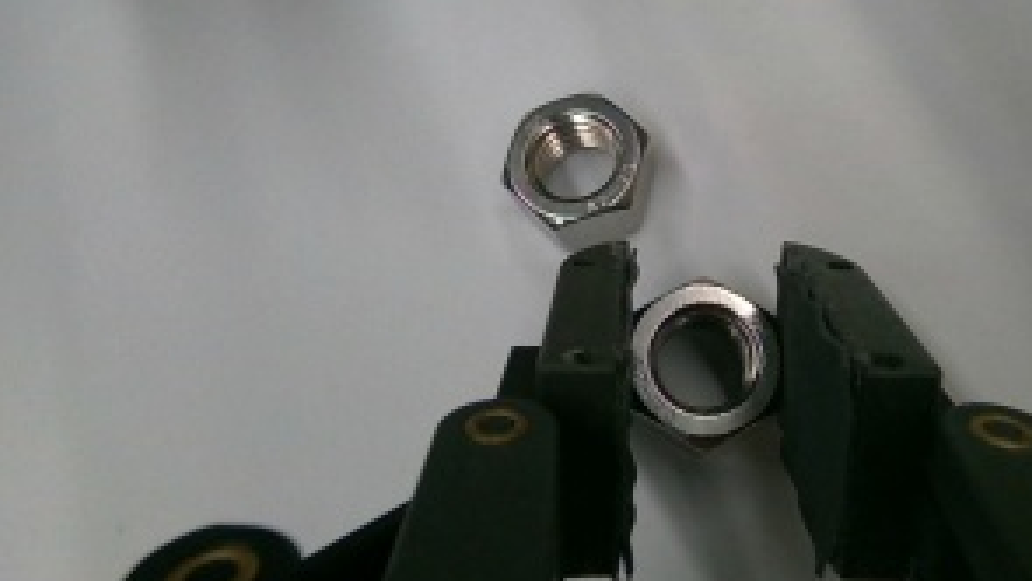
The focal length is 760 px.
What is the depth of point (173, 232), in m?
0.14
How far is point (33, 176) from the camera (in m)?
0.14
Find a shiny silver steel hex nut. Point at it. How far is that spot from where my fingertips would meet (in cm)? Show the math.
Where the fingertips would meet: pixel (688, 292), depth ≈ 11.2 cm
Shiny silver steel hex nut: pixel (575, 124), depth ≈ 11.5 cm
Forward = object depth - fingertip depth = 11.5 - 11.2 = 0.3 cm
Right of the fingertips ≈ -1.7 cm
Down from the fingertips ≈ -2.5 cm
Straight-line distance = √(forward² + right² + down²) = √(0.3² + (-1.7)² + (-2.5)²) = 3.0 cm
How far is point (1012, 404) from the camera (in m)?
0.11
